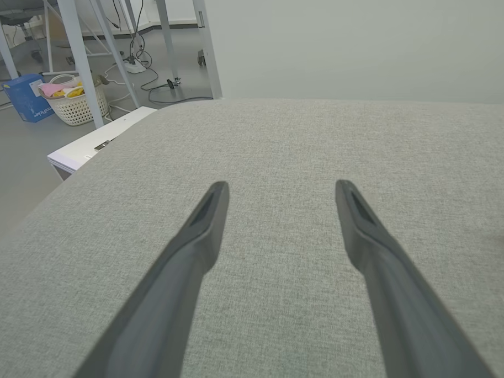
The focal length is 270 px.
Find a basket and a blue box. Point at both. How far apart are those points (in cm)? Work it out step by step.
Basket: at (71, 108), depth ≈ 121.6 cm
Blue box: at (32, 107), depth ≈ 132.4 cm
Offset across the image ≈ 29.6 cm
Depth offset = 132.4 - 121.6 = 10.8 cm
Distance = √(offset across the image² + depth offset²) = √(29.6² + 10.8²) = 31.5 cm
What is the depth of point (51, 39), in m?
2.06
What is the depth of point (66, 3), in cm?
80.5
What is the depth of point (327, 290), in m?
0.18
